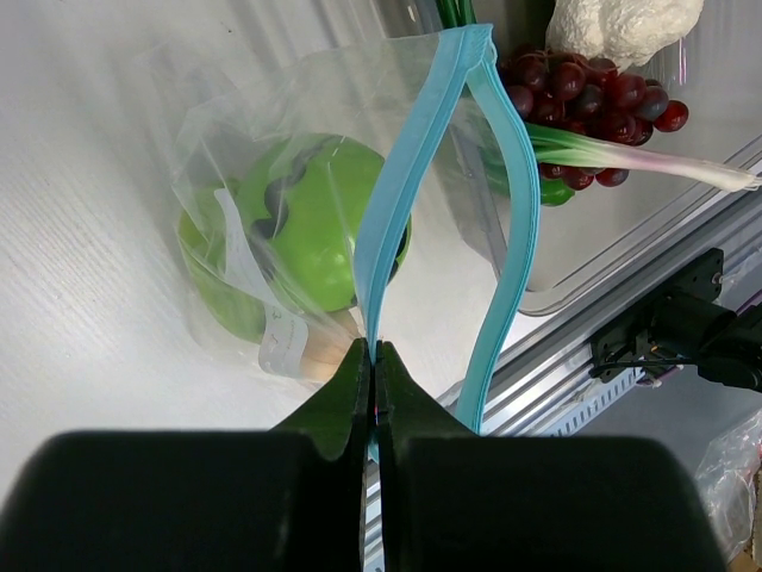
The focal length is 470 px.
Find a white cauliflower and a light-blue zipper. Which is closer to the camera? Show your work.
White cauliflower: pixel (620, 30), depth: about 26.3 cm
Light-blue zipper: pixel (387, 215), depth: about 12.1 cm
Comparison: 12.1 < 26.3
Closer: light-blue zipper
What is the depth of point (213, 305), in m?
0.279
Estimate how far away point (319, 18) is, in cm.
26.0
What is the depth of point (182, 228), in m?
0.265
